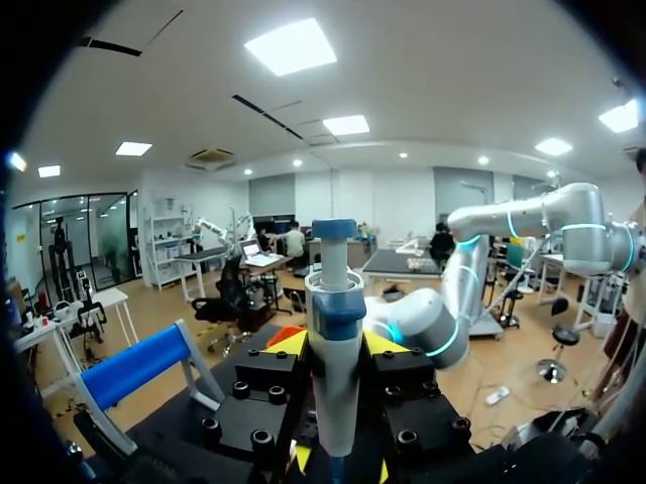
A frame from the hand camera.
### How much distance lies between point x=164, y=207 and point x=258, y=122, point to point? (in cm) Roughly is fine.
290 centimeters.

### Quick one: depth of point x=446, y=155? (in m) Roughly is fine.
3.68 meters.

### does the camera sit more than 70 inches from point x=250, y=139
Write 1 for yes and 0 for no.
1

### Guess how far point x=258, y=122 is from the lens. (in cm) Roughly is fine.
245 centimeters.

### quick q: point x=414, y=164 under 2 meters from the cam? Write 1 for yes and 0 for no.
0

